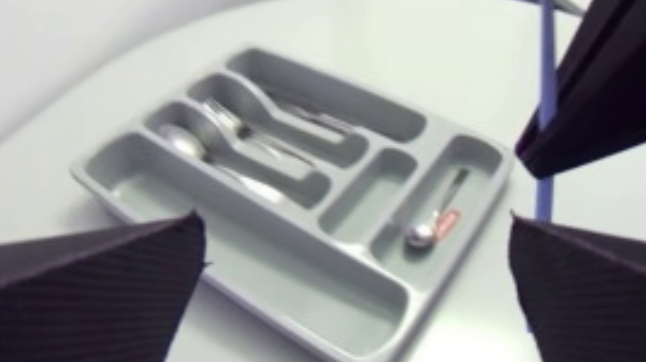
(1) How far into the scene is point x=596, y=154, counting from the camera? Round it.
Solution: I'd say 0.17 metres.
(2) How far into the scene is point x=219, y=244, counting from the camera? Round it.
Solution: I'd say 0.51 metres.
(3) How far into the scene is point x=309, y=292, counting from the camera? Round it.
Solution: I'd say 0.47 metres.
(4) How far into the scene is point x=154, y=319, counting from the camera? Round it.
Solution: I'd say 0.09 metres.
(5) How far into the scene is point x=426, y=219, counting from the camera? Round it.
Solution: I'd say 0.52 metres.
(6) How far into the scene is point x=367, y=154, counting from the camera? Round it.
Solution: I'd say 0.53 metres.
